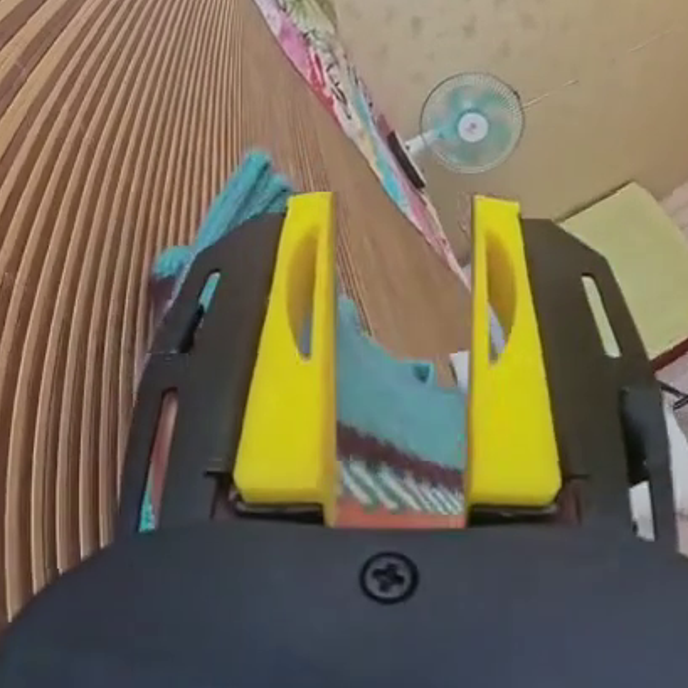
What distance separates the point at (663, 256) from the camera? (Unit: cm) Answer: 255.0
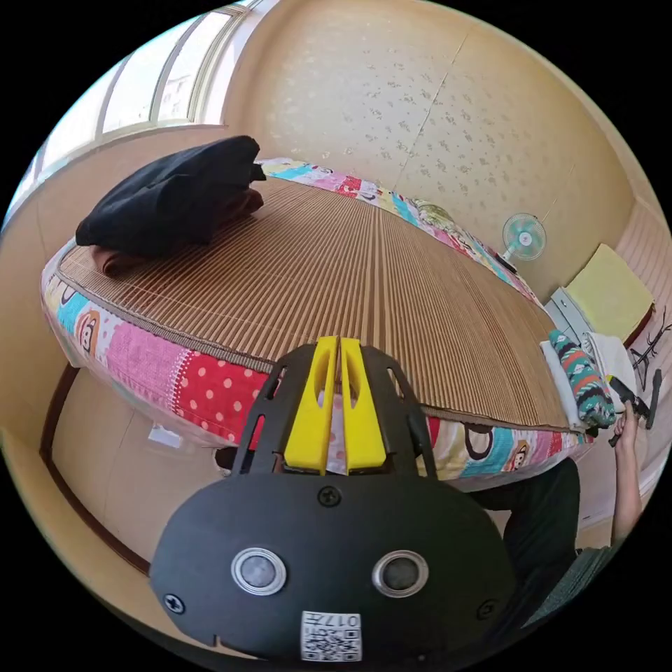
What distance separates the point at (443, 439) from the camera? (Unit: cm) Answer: 24.4
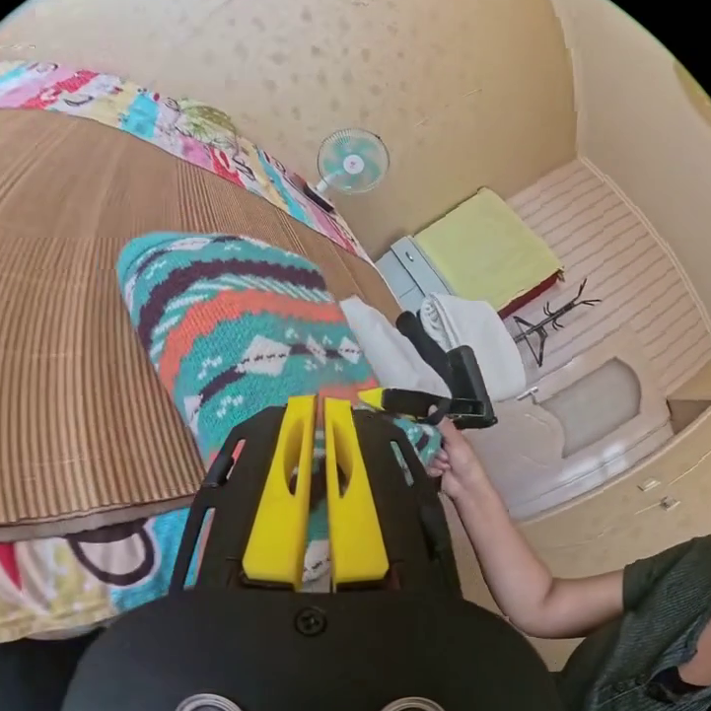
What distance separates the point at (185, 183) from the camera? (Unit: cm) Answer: 59.4
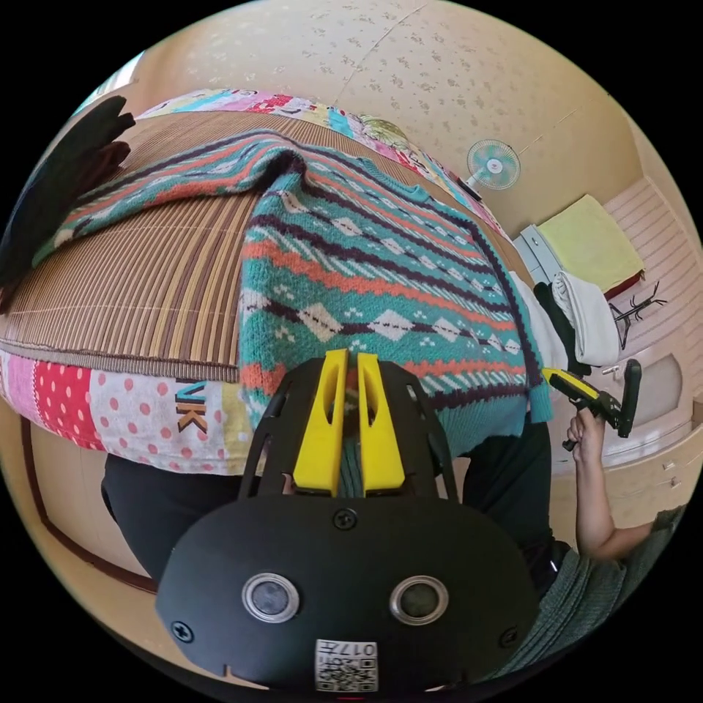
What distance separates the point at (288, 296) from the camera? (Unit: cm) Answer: 18.4
